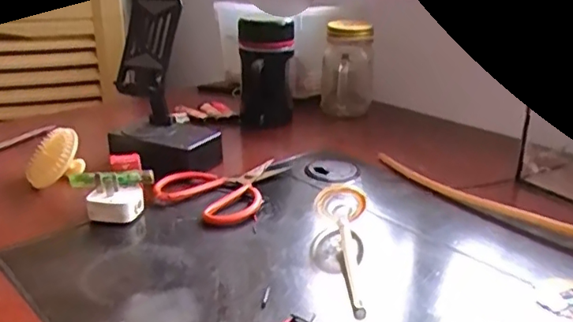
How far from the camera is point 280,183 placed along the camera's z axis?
624 mm

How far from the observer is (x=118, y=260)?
0.476 meters

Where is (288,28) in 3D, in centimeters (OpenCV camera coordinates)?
(0.3, -17.3, 73.1)

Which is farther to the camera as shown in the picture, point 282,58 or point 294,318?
point 282,58

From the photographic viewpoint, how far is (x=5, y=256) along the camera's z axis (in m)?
0.501

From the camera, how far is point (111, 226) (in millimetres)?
524

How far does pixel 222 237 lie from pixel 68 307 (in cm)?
14.5

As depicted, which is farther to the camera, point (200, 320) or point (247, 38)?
point (247, 38)

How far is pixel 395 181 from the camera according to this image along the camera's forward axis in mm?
614

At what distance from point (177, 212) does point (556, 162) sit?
16.39 inches

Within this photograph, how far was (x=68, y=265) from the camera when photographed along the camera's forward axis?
0.447m

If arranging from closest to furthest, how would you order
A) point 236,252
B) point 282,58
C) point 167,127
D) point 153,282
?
point 153,282
point 236,252
point 167,127
point 282,58

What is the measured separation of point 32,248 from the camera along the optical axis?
50.9cm

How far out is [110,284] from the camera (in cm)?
44.1

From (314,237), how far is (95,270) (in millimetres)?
186

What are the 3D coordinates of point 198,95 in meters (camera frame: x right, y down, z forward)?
(-0.144, -0.107, 0.922)

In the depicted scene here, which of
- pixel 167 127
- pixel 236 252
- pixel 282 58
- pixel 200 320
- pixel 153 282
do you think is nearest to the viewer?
pixel 200 320

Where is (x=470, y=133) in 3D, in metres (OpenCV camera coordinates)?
(0.280, -0.041, 0.855)

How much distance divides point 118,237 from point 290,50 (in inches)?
13.63

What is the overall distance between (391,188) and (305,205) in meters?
0.106

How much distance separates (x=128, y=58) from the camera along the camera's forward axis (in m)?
0.618

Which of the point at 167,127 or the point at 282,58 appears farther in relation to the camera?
the point at 282,58
